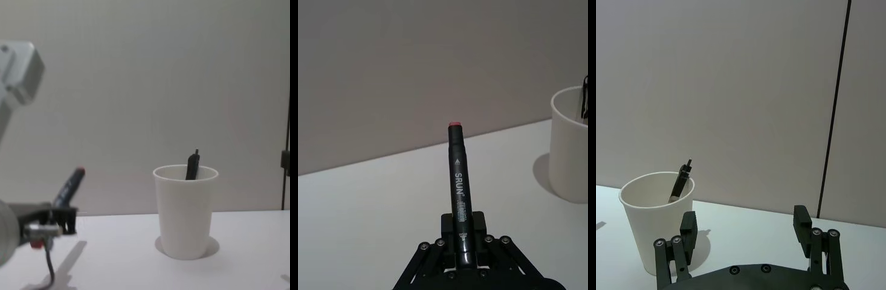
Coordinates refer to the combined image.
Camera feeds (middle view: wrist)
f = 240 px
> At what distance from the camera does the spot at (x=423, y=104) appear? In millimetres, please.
346 millimetres
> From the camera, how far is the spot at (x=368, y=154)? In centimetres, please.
37.0 centimetres
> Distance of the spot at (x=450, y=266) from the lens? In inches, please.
5.7 inches
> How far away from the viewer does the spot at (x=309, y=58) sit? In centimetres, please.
27.9 centimetres
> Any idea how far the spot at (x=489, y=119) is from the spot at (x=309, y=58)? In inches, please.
10.3 inches
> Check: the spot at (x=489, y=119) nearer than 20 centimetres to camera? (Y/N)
N
